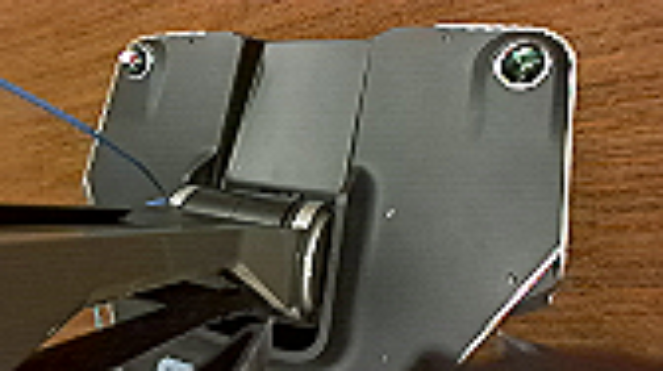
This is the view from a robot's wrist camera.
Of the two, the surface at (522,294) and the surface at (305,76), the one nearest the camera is the surface at (522,294).
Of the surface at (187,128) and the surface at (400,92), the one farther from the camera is the surface at (187,128).
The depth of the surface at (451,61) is 426 mm.
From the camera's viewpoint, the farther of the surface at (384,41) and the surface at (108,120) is the surface at (108,120).
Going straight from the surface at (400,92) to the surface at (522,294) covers 264 mm.
